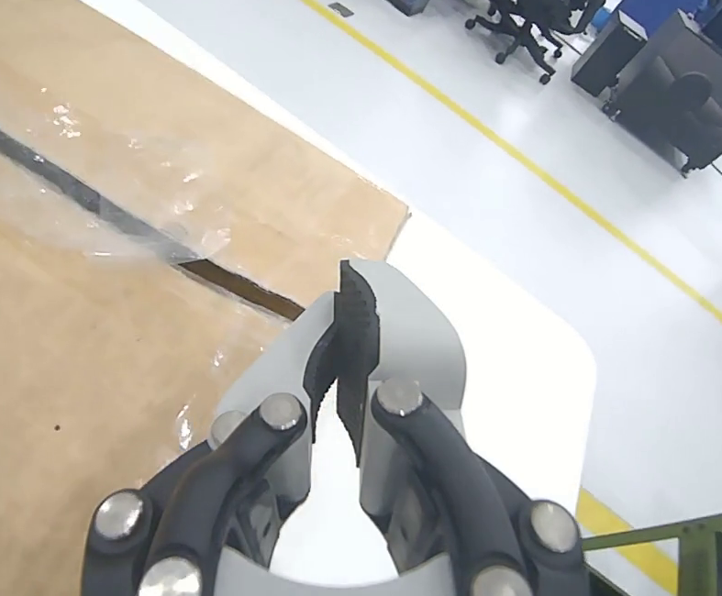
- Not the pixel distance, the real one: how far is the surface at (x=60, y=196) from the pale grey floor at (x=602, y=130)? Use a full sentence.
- The segment joining the surface at (x=60, y=196) and the pale grey floor at (x=602, y=130) has a length of 12.0 feet.
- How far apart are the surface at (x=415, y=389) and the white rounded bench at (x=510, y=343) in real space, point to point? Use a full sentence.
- A straight line from the surface at (x=415, y=389) to the white rounded bench at (x=510, y=343) would be 1.4 feet long.
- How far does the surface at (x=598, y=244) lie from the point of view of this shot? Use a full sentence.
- The scene depth at the surface at (x=598, y=244) is 7.2 feet.
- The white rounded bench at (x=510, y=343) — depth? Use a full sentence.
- From the look of it, the white rounded bench at (x=510, y=343) is 1.6 feet from the camera.
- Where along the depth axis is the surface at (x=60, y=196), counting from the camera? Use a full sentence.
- The surface at (x=60, y=196) appears at a camera distance of 0.6 feet.
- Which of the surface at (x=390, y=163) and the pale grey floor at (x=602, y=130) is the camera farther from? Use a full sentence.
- Checking the surface at (x=390, y=163) against the pale grey floor at (x=602, y=130), the farther from the camera turns out to be the pale grey floor at (x=602, y=130).
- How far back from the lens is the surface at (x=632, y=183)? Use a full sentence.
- The z-distance from the camera to the surface at (x=632, y=183) is 9.3 feet.
